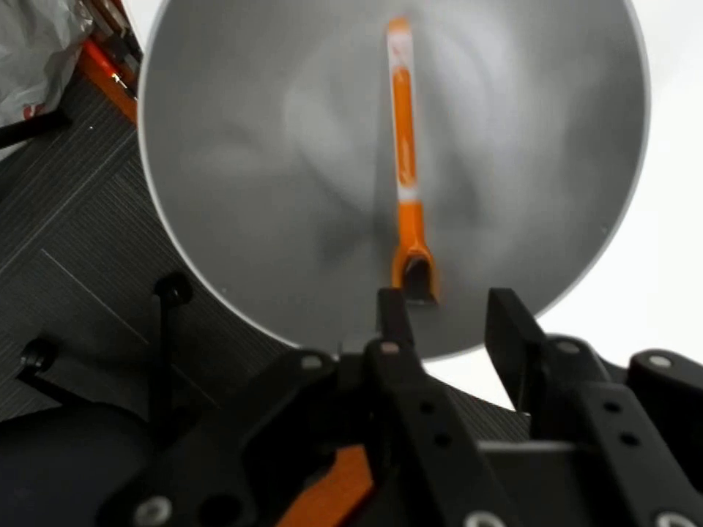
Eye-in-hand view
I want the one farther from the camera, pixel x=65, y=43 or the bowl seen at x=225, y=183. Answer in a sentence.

My answer is pixel x=65, y=43.

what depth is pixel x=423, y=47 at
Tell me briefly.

Approximately 22.6 centimeters.

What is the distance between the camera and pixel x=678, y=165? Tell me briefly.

Looks like 24.6 centimeters.

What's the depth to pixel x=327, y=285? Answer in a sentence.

Pixel x=327, y=285 sits about 23.3 centimeters away.

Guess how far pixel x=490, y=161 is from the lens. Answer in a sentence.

I'd say 23.1 centimeters.

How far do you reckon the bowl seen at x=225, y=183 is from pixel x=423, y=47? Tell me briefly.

Around 10.0 centimeters, point to point.

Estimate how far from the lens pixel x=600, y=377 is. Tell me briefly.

Roughly 11.4 centimeters.

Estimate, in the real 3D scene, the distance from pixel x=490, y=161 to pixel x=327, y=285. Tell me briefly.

Roughly 8.8 centimeters.

